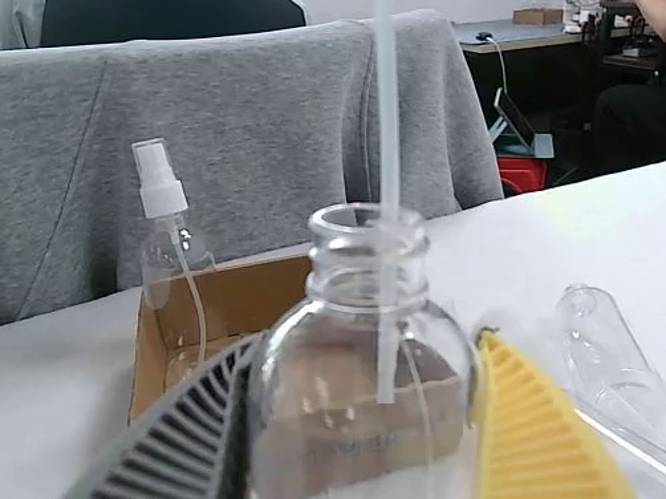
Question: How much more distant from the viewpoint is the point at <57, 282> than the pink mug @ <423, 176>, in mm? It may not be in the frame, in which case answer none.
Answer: none

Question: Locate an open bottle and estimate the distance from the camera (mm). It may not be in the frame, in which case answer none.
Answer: <361, 409>, 102 mm

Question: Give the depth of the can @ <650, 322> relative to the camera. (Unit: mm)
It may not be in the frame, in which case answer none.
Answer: none

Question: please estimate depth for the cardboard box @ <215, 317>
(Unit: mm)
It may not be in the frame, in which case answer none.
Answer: 461 mm

